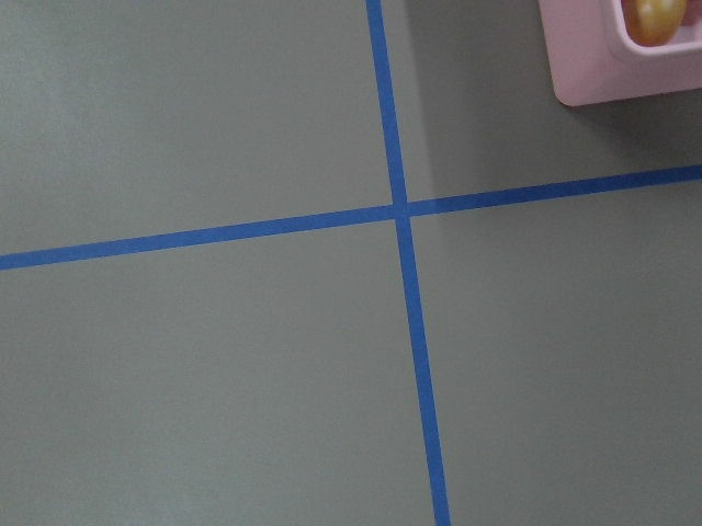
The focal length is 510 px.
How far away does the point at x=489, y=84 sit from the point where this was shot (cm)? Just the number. 34.4
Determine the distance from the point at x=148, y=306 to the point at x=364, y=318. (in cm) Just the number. 14.6
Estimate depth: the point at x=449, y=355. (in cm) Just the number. 34.0
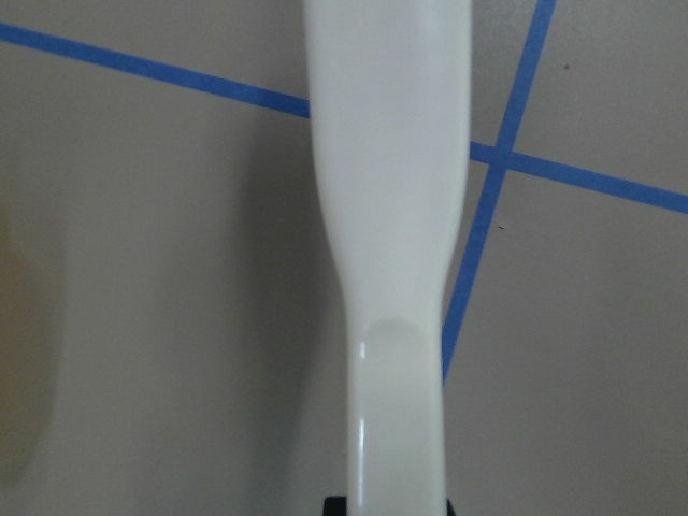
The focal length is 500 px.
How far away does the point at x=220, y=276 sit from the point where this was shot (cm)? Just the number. 30.4
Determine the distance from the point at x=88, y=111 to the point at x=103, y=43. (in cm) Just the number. 4.1
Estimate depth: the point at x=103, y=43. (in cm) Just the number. 29.4
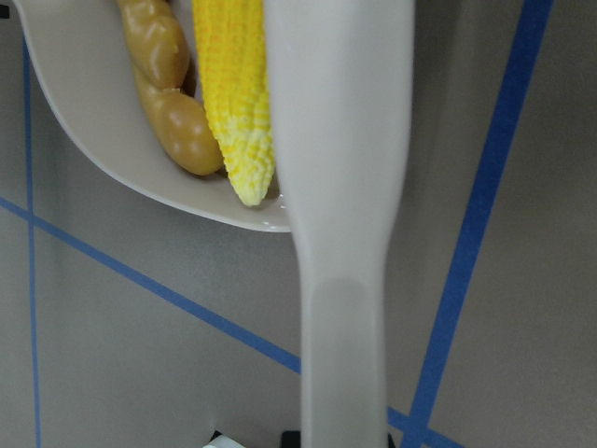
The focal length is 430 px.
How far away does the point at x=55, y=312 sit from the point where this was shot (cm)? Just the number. 42.5
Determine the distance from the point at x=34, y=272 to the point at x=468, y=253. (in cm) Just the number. 42.4
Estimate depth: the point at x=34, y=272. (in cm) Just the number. 43.6
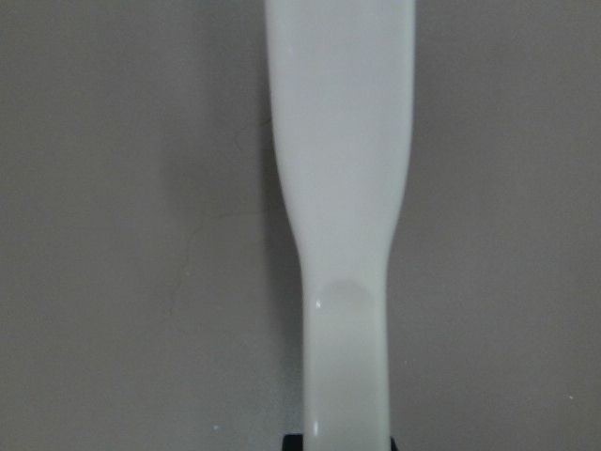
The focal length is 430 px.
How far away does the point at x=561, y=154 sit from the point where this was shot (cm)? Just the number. 24.0
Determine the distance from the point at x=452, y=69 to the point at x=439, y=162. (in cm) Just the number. 4.9
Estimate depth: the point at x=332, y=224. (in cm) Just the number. 15.3
